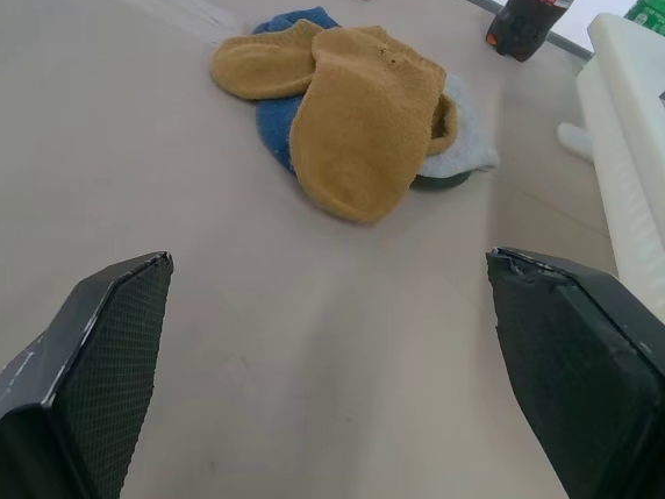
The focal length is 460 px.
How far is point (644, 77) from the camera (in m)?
0.225
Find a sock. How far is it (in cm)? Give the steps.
Position in the image: (360, 133)
Edge pixels: (300, 107), (430, 139)
Apparent span = √((430 − 300)² + (139 − 107)²) = 134 px
Physical span ≈ 7.7 cm
Depth = focal length × physical span / apparent span = 460 × 7.7 / 134 = 26.4 cm
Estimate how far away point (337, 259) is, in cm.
21.8
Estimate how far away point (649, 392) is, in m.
0.055
